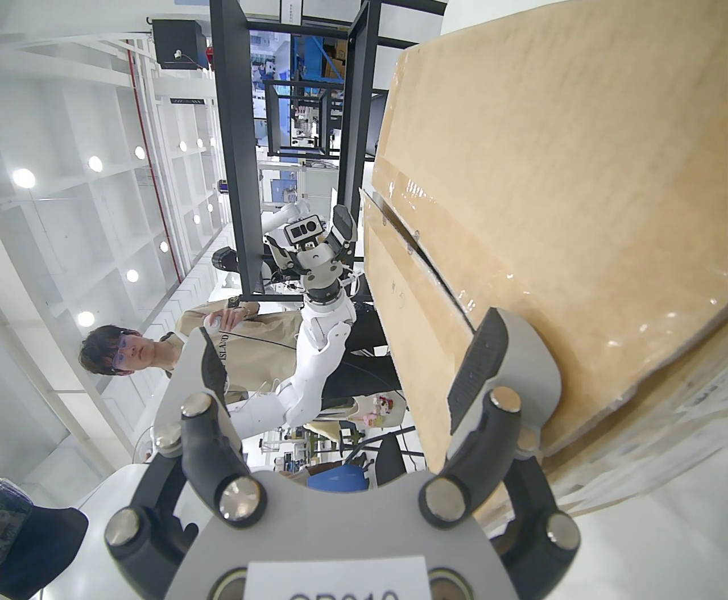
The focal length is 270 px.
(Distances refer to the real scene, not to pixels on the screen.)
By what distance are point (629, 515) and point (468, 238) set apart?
0.27 m

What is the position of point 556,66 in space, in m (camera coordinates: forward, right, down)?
(0.081, 0.065, -0.076)

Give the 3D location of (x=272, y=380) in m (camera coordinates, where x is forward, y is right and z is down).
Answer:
(0.945, -0.302, 0.288)

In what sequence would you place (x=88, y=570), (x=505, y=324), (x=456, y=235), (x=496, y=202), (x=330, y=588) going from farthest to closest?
1. (x=88, y=570)
2. (x=456, y=235)
3. (x=496, y=202)
4. (x=505, y=324)
5. (x=330, y=588)

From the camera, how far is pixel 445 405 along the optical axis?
6.40 inches

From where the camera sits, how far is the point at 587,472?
0.09 meters

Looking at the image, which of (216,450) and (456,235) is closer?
(216,450)

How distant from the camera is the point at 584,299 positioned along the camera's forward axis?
73 mm

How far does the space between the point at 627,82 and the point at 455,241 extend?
86 millimetres

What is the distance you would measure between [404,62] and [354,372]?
33.79 inches

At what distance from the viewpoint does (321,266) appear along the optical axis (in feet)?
1.40

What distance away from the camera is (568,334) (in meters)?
0.08

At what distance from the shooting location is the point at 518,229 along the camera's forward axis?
9.9 cm

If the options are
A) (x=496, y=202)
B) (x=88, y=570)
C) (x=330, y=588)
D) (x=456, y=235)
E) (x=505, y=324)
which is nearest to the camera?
(x=330, y=588)

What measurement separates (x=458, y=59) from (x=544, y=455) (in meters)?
0.19

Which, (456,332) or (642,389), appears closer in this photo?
(642,389)

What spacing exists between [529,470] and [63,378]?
385.3 centimetres

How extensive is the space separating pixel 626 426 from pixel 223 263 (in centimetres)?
182.1

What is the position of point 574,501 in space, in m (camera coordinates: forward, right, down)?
(0.125, 0.105, 0.099)

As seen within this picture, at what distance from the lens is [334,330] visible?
21.34 inches

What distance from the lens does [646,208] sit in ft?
0.19

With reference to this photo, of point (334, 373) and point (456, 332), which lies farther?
point (334, 373)

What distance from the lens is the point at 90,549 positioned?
312mm
